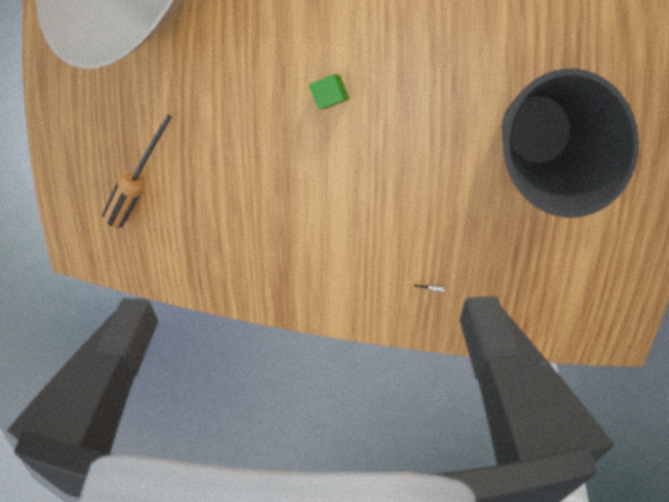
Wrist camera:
(1) Is the bolt at pixel (x=431, y=287) more in the foreground than the cube at pixel (x=328, y=91)?
A: Yes
B: No
Solution: B: No
(2) How far is the screwdriver at pixel (x=130, y=188) from where the picture was taken?
A: 29.5 cm
B: 48.1 cm
C: 78.5 cm
Solution: A: 29.5 cm
(3) What depth does the camera see the spot at pixel (x=14, y=315) at?
A: 136.9 cm
B: 202.0 cm
Solution: B: 202.0 cm
(4) How much more distant than the spot at pixel (x=665, y=195) is the spot at pixel (x=95, y=48)?
A: 6.4 cm
B: 3.8 cm
C: 1.4 cm
D: 2.3 cm
Solution: B: 3.8 cm
